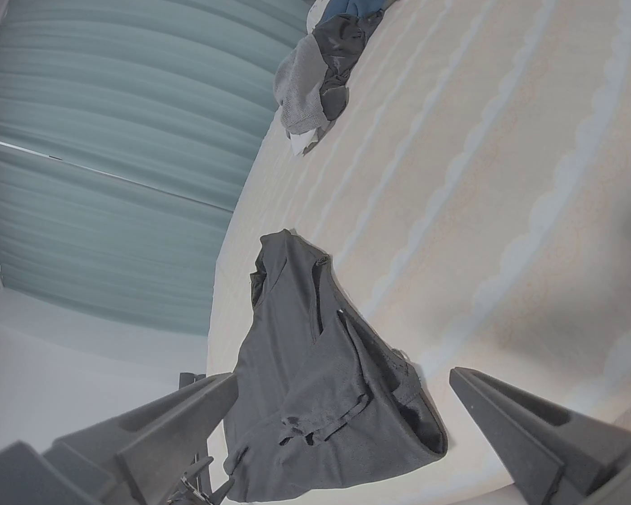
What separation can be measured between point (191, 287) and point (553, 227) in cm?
245.7

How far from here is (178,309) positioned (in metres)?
2.240

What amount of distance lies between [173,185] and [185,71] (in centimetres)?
77.7

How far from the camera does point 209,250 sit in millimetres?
1930

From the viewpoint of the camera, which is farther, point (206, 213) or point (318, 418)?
point (206, 213)

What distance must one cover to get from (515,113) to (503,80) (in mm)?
38

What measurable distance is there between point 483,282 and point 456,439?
99 millimetres

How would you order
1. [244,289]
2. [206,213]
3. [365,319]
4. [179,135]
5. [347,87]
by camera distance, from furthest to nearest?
[206,213] > [179,135] > [244,289] > [347,87] > [365,319]

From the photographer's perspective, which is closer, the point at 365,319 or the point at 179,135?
the point at 365,319

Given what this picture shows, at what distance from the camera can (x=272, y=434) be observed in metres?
0.293

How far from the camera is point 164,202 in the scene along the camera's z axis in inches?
62.67

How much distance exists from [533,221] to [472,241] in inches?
1.57

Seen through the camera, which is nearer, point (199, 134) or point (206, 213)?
point (199, 134)

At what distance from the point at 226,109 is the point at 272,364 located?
1.563 meters

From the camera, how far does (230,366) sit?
60.9 cm

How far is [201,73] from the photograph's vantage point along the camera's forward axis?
3.817 ft

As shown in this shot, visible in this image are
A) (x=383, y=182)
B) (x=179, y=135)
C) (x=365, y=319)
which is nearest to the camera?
(x=365, y=319)

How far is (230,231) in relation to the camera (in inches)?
51.11

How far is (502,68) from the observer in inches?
4.72

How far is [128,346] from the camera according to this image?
1.901 meters

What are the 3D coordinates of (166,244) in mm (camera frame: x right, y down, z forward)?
(-1251, -74, 1791)

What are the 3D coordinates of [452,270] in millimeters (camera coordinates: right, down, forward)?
(90, 12, 139)

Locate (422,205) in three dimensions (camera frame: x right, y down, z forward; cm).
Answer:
(8.6, -3.8, 17.4)
